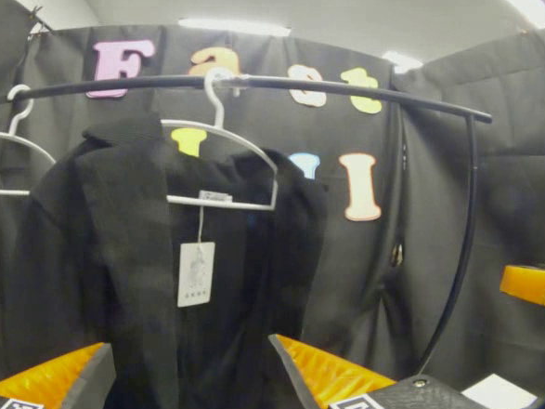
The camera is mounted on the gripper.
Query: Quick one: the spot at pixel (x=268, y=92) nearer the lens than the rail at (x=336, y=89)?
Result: No.
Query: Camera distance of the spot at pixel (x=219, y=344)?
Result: About 0.436m.
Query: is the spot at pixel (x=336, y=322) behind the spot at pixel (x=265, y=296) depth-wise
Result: Yes.
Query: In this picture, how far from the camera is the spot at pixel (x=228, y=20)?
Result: About 2.497m.
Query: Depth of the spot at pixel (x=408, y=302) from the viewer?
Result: About 0.958m.
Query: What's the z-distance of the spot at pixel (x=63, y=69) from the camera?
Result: About 0.907m.
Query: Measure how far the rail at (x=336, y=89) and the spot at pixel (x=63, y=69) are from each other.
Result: About 1.191m.
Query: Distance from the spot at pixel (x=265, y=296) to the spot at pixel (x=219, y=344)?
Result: About 0.118m.
